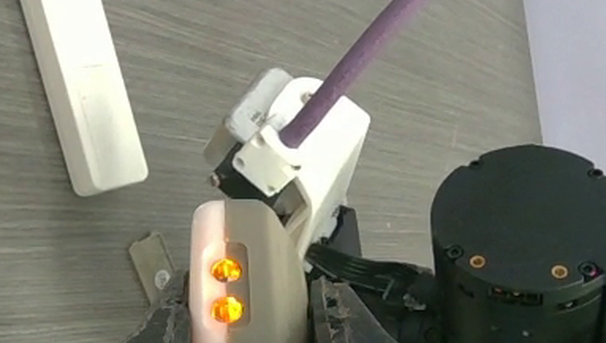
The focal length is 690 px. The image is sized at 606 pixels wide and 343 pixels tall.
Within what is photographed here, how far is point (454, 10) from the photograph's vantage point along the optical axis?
74.1 cm

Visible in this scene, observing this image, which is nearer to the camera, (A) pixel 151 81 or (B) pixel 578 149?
(A) pixel 151 81

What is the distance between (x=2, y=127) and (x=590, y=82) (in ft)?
2.512

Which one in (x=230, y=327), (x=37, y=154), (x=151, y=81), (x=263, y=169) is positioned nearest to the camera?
(x=230, y=327)

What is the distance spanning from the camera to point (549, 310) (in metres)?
0.190

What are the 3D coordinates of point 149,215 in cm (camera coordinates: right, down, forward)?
(-8.5, 2.5, 37.6)

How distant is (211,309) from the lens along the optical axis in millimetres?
112

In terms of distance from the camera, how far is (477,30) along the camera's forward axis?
2.548 feet

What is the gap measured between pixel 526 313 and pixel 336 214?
110 mm

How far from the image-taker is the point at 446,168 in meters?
0.656

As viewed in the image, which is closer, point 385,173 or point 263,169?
point 263,169

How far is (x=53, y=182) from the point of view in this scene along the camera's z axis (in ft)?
1.093

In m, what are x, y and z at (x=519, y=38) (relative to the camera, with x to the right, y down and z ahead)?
(0.272, -0.166, 0.877)

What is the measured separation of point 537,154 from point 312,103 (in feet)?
0.244

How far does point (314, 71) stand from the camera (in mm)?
523

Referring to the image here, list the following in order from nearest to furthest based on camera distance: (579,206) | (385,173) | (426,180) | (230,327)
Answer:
(230,327) → (579,206) → (385,173) → (426,180)

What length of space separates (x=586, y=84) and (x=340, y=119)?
0.732 m

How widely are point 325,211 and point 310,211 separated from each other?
19mm

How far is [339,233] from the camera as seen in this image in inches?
11.43

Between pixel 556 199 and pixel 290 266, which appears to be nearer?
pixel 290 266

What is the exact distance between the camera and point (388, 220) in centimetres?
56.1

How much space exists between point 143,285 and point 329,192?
0.528ft

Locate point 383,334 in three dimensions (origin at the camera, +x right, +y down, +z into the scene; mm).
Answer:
(13, 26, 107)
